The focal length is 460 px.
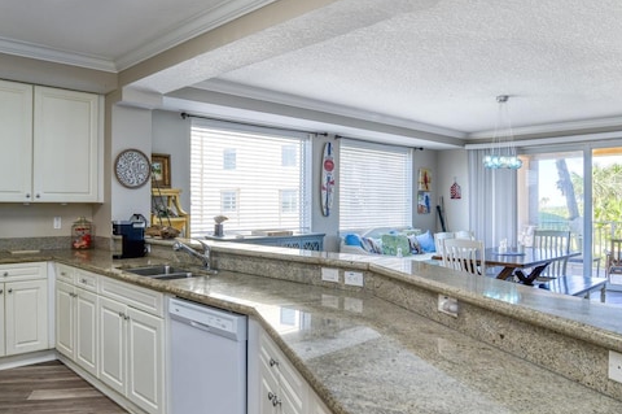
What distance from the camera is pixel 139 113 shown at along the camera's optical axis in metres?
4.15

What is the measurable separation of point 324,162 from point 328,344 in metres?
5.05

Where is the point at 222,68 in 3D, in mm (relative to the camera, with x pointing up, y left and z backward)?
(996, 644, -3342)

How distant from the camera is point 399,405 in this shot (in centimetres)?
105

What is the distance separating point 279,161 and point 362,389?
5.01 meters

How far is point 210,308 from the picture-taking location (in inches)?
84.0

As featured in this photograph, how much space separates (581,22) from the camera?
10.6ft

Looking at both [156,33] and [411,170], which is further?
[411,170]

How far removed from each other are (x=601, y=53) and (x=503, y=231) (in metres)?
4.37

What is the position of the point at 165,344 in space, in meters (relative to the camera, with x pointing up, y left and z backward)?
(-0.73, 0.78, -2.40)

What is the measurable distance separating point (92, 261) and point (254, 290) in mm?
1607

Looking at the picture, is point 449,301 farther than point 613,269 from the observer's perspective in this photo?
No

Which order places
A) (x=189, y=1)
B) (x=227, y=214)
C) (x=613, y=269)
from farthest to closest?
(x=613, y=269), (x=227, y=214), (x=189, y=1)

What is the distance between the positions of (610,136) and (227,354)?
6.73 m

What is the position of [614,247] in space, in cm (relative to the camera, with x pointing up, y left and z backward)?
(-59, -442, -705)

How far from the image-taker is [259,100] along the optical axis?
504 centimetres

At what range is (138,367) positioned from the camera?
2608 mm

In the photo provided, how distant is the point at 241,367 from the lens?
199 centimetres

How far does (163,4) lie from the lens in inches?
110

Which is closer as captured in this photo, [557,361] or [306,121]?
[557,361]

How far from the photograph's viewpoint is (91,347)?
10.0ft

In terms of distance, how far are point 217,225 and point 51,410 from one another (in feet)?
8.30

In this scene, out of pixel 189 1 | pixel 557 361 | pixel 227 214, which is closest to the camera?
pixel 557 361
